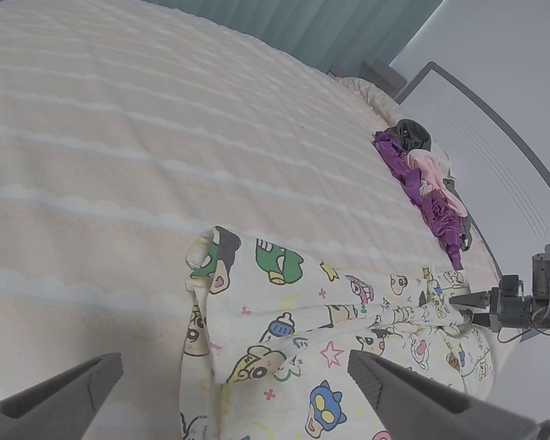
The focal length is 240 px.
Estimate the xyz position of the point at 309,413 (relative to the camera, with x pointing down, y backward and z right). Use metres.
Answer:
(0.146, -0.154, 0.032)

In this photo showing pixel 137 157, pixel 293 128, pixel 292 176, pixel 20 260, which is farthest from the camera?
pixel 293 128

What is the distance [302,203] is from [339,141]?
324 millimetres

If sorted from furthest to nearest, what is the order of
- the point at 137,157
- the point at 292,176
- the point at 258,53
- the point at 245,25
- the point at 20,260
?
the point at 245,25
the point at 258,53
the point at 292,176
the point at 137,157
the point at 20,260

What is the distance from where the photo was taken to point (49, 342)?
9.6 cm

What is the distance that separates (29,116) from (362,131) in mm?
840

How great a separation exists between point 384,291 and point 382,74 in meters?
1.733

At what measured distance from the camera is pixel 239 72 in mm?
536

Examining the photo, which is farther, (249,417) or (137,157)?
(137,157)

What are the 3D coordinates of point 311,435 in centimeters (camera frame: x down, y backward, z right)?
(16.2, -14.5, 3.5)

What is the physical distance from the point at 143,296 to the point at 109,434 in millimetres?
95

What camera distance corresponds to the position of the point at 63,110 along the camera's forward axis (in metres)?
0.201

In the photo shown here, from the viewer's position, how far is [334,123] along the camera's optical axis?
65.0 centimetres

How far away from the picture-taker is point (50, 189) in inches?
5.90

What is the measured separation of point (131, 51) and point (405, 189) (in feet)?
2.385

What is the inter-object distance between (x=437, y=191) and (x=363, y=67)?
1438mm

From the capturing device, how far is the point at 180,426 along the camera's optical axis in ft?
0.351

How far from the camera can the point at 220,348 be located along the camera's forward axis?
132mm

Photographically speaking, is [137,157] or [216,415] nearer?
[216,415]

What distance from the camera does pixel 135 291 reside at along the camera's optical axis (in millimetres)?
149

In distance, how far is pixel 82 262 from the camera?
13.7 centimetres

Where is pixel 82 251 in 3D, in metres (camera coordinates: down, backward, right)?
(0.021, -0.141, -0.139)

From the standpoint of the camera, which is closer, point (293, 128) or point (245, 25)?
point (293, 128)
